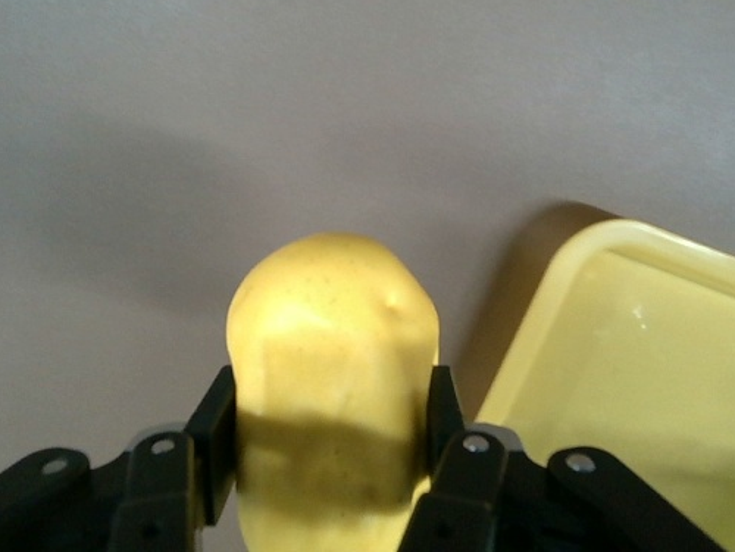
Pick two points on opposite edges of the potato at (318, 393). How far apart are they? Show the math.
Actual size ≈ 4.7 cm
Endpoints: (235, 393), (427, 393)
Apparent size = 427 - 235 = 192 px
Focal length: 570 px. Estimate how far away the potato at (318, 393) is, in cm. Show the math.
Depth = focal length × actual size / apparent size = 570 × 4.7 / 192 = 14.0 cm
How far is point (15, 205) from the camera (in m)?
0.295
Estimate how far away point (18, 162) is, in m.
0.290
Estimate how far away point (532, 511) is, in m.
0.104
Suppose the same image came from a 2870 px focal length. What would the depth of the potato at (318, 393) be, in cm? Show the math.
Depth = focal length × actual size / apparent size = 2870 × 4.7 / 192 = 70.3 cm
